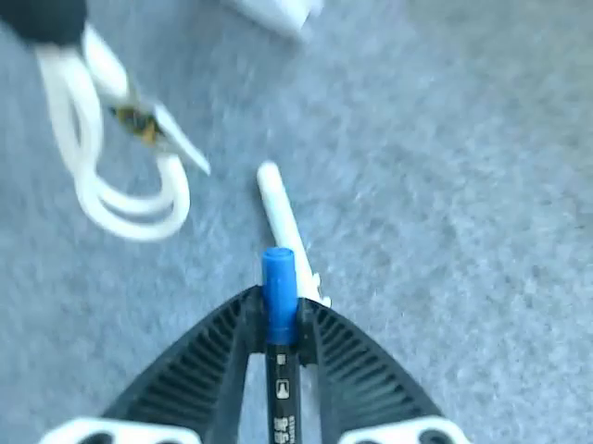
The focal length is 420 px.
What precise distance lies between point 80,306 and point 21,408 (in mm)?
50

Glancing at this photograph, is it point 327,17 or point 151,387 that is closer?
point 151,387

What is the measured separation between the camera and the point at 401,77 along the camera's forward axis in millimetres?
239

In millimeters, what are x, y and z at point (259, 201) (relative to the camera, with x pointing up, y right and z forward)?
(11, -25, 216)

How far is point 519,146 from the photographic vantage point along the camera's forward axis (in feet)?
0.775

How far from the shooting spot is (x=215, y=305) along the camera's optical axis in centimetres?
20.3

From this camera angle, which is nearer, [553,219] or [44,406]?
[44,406]

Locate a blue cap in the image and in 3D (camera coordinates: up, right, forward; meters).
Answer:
(279, 278), at (-0.016, -0.008, 0.121)

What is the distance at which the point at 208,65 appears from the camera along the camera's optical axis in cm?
23.0

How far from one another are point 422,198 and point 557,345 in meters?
0.099

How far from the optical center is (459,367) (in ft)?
0.671

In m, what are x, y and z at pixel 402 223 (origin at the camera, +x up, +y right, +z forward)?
(0.000, 0.050, 0.219)

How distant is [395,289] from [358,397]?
13.0 cm

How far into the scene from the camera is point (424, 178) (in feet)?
0.743

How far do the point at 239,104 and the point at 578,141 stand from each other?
194 millimetres

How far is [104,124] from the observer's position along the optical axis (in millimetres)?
218

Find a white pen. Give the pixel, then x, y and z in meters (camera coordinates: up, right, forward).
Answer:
[283, 223], at (0.000, -0.012, 0.206)

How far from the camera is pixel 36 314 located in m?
0.195

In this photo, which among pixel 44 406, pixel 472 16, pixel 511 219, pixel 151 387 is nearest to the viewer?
pixel 151 387
